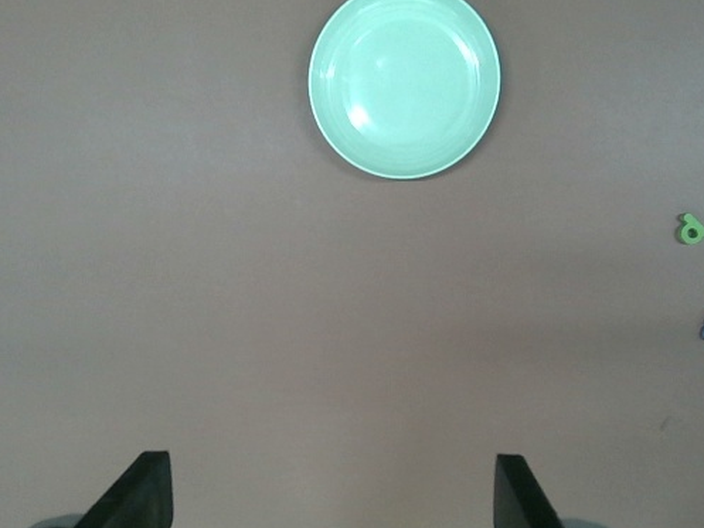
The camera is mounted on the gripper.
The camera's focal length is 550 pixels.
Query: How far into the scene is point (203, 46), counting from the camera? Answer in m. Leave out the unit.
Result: 0.614
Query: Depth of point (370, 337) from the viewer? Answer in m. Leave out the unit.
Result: 0.644
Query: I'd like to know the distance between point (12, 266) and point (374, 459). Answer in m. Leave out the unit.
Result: 0.496
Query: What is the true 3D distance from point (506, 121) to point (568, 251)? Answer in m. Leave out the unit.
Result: 0.161
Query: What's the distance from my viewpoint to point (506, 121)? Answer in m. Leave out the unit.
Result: 0.598
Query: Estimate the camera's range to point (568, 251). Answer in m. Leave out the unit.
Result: 0.611
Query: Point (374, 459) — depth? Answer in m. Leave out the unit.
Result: 0.664
